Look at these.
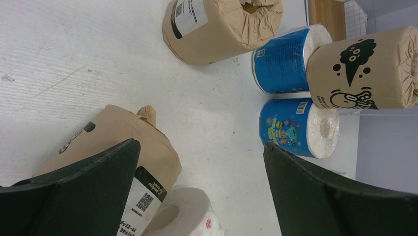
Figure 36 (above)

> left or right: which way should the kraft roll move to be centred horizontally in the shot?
Left
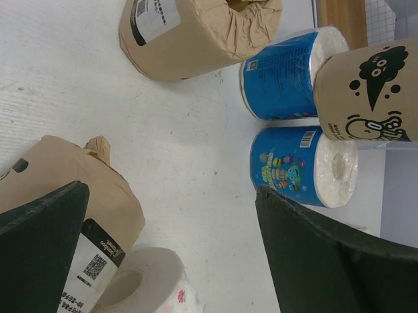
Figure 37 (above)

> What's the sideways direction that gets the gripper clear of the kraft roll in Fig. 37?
Left
